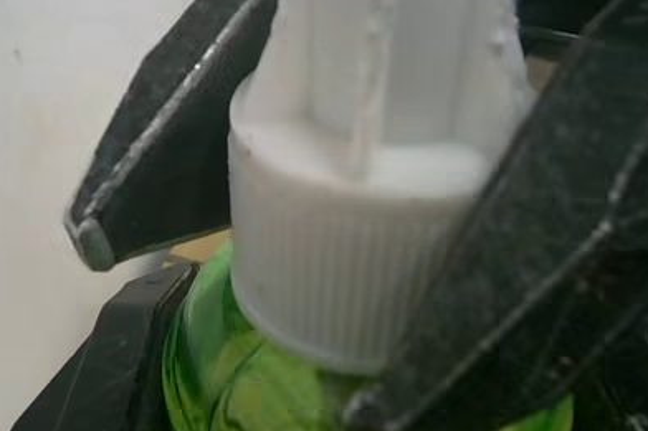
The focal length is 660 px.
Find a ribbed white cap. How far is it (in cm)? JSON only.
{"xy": [341, 195], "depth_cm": 5.1}
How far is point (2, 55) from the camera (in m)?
0.321
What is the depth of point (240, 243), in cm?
5.9
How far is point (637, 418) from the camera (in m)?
0.061
